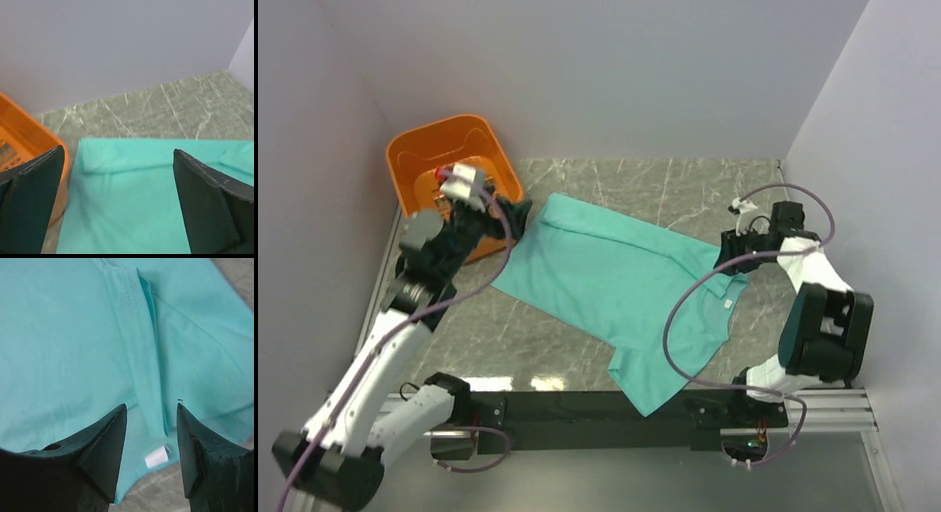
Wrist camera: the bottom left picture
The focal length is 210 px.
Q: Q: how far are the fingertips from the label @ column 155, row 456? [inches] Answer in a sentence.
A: Right now, the label @ column 155, row 456 is 3.9 in from the gripper tips.
